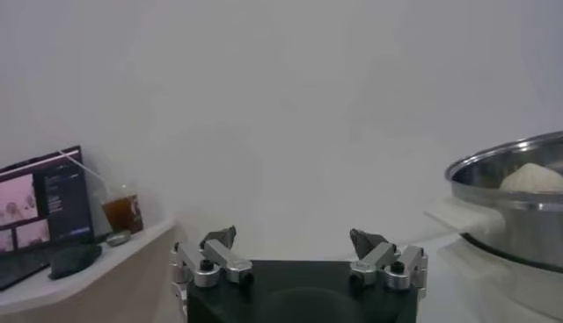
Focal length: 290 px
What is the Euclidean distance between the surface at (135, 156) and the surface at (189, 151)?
154 mm
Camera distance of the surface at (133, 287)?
818 mm
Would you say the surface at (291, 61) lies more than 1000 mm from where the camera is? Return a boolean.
False
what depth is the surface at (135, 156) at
759 mm
